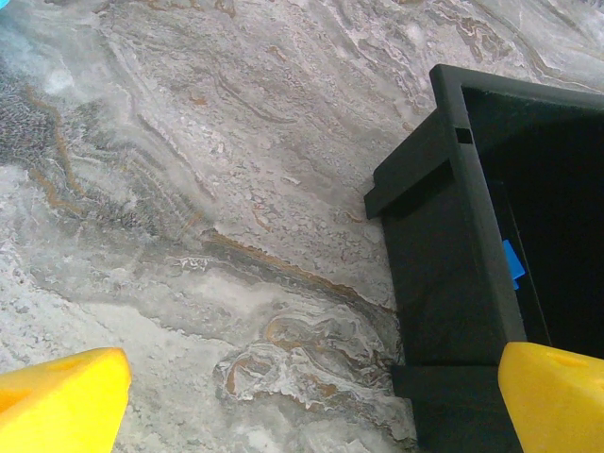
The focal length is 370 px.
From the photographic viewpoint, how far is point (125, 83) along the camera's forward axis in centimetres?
19.1

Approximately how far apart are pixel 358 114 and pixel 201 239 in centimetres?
12.6

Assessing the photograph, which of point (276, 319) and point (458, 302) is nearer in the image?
point (458, 302)

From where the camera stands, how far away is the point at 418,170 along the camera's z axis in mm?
165

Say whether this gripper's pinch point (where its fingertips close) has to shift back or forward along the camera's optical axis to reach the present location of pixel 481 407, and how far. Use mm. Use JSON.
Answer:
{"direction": "forward", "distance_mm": 31}

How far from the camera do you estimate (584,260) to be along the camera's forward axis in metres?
0.198

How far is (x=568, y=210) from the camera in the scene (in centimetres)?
20.7

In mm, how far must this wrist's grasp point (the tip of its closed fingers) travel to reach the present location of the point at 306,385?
85

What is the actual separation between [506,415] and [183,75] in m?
0.215

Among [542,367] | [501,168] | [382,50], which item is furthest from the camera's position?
[382,50]

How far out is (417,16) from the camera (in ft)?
0.943

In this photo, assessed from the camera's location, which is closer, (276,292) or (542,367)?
(542,367)

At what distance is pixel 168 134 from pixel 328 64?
0.115 m

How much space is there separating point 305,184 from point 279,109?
0.049 m

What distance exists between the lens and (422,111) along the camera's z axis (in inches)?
9.93

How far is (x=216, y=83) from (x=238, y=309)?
0.126 meters

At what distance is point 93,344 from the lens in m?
0.148

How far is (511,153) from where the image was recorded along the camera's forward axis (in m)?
0.211

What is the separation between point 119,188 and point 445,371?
0.533ft

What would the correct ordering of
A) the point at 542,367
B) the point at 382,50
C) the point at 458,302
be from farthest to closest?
1. the point at 382,50
2. the point at 458,302
3. the point at 542,367

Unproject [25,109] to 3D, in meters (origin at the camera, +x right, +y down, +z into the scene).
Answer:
(-0.132, -0.055, 0.171)

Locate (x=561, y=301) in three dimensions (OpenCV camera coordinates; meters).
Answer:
(0.146, 0.043, 0.211)

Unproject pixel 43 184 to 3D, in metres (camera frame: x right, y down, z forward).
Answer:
(-0.117, -0.019, 0.163)

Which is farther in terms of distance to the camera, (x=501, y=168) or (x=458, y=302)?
(x=501, y=168)

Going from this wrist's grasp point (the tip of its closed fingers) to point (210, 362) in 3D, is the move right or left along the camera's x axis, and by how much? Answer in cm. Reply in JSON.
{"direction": "left", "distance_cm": 4.3}

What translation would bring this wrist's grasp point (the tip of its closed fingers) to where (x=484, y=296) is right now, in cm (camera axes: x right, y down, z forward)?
(5.9, -1.2, 3.1)

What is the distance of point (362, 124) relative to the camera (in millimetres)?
232
